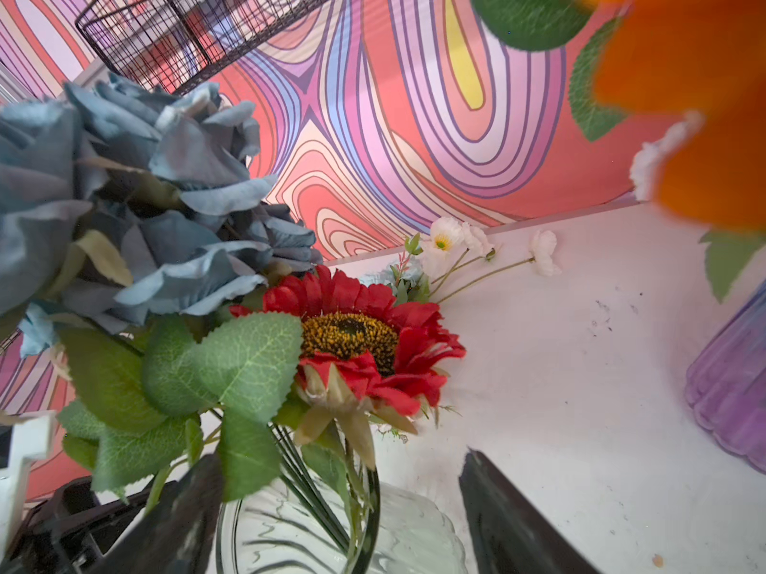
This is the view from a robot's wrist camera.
[request] If the green stem at x=530, y=259 were shoved to the right across the picture, would it head toward the edge or the middle?
[reply] the edge
[request] If the red flower at x=383, y=343 tows the green stem at x=530, y=259 behind it, which way is the pair heading in the image, left or right?
[reply] left
[request] A shout from the camera bounces off each object. Which of the green stem at x=530, y=259 or the red flower at x=383, y=343 sends its echo back slower?
[reply] the green stem
[request] Would `dist(the red flower at x=383, y=343) > dist(the green stem at x=530, y=259)` evaluate to true, with dist measured from the camera?
[reply] no
